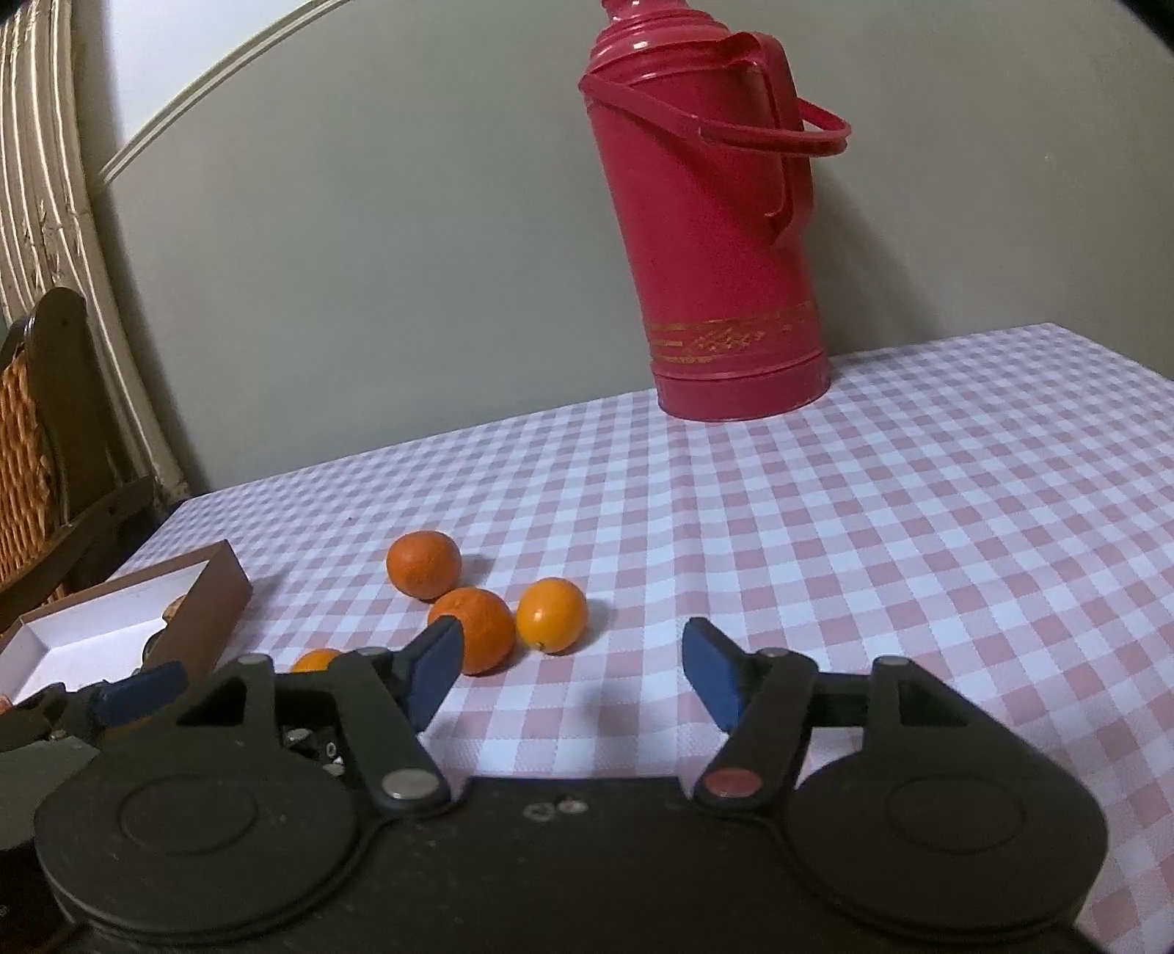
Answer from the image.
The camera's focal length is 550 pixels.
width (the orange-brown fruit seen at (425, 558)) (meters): 0.041
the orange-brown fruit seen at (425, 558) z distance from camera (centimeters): 27.8
